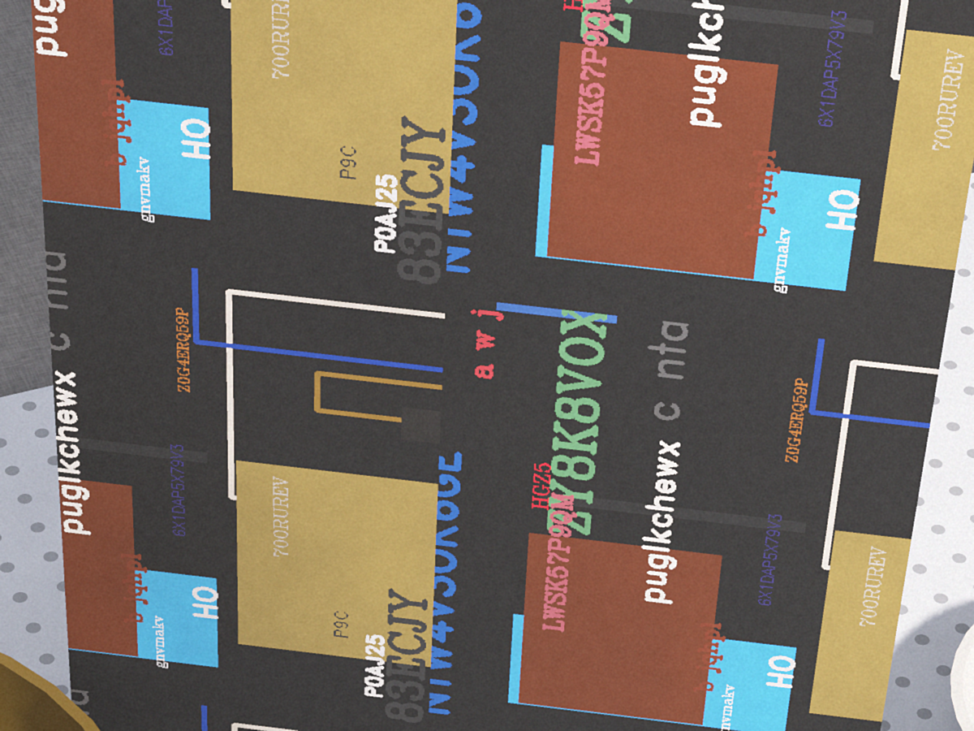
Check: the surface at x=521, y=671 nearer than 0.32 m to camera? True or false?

False

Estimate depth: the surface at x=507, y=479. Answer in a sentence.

I'd estimate 0.752 m.

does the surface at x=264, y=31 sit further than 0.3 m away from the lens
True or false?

True

